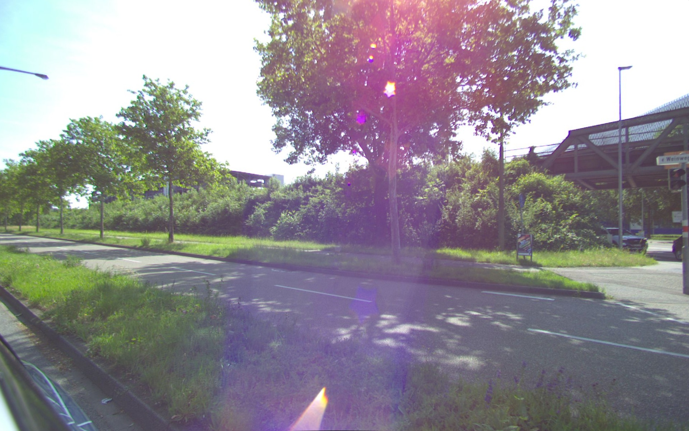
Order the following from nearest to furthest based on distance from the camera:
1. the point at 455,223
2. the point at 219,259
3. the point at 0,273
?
1. the point at 0,273
2. the point at 219,259
3. the point at 455,223

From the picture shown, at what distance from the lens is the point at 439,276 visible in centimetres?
1034

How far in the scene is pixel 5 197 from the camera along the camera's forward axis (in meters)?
61.6

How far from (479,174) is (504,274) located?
1687 centimetres

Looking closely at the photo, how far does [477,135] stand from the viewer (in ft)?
48.8

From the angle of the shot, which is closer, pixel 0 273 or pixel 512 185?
pixel 0 273

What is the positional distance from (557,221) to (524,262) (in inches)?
313

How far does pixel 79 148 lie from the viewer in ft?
104

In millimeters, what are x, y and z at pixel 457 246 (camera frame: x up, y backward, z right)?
(-1879, -21659, 7132)

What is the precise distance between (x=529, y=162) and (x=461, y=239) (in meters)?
10.1

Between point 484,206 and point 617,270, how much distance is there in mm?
9900

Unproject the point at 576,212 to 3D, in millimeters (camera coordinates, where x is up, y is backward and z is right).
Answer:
(117, -20745, 13772)

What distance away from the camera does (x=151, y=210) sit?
57.2 metres

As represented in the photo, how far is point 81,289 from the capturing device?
648cm

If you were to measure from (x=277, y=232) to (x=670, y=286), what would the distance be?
2626cm

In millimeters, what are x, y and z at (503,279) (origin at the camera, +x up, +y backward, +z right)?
(-1709, -9582, 4395)

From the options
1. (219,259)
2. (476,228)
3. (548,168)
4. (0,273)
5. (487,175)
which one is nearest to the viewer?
(0,273)

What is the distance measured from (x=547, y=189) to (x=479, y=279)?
54.6ft

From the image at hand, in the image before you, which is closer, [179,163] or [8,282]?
[8,282]

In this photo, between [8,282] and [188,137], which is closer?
[8,282]

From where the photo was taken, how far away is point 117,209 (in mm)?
78115

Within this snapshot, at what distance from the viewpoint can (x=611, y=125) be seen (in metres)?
24.4

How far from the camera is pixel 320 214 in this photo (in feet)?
99.2
